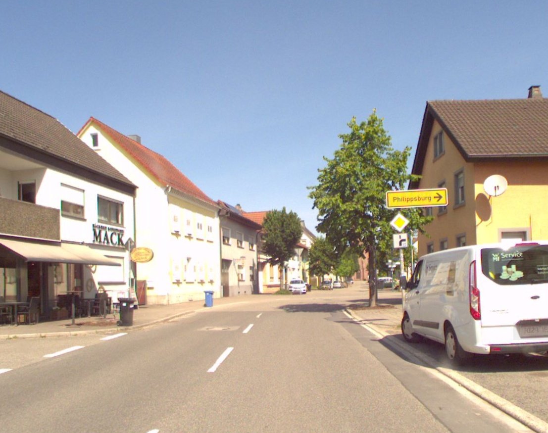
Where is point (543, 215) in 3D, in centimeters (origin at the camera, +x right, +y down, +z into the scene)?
(1092, 0, 1956)

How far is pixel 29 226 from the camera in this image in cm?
1715

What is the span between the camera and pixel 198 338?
12.7 meters

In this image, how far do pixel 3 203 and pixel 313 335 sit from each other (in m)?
11.2

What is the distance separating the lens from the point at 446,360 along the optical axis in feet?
26.5

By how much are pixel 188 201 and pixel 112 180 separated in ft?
32.2

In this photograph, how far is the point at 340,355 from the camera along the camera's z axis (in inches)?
371

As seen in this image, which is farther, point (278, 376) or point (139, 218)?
point (139, 218)

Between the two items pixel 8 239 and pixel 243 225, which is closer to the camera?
pixel 8 239

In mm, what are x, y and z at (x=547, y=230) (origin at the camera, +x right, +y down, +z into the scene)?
(11067, 621, 19472)

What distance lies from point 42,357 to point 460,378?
324 inches

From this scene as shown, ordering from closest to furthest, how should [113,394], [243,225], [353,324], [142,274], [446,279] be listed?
[113,394]
[446,279]
[353,324]
[142,274]
[243,225]

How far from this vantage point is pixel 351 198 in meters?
21.5

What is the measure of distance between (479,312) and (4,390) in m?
6.91

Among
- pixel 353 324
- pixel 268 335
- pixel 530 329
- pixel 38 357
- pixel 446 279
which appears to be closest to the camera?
pixel 530 329

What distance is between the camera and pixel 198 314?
22.4m

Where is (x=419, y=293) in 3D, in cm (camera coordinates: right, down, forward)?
(293, 155, 955)

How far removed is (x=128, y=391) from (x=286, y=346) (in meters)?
4.83

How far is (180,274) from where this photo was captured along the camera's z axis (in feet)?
102

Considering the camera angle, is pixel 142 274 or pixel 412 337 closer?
pixel 412 337

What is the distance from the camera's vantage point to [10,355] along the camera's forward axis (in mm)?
9993

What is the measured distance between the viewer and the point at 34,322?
17.0 metres

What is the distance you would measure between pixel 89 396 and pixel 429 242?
2230 centimetres
